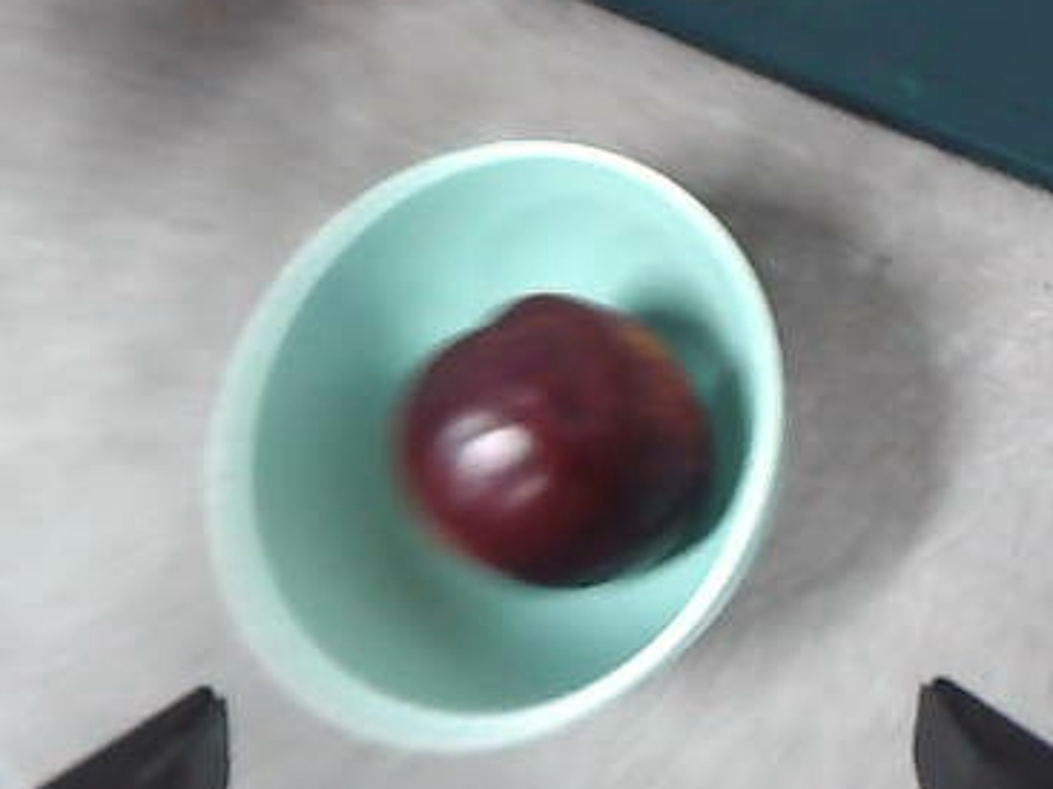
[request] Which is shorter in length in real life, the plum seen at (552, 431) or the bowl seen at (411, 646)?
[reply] plum
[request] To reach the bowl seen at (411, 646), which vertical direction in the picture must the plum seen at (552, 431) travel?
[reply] down
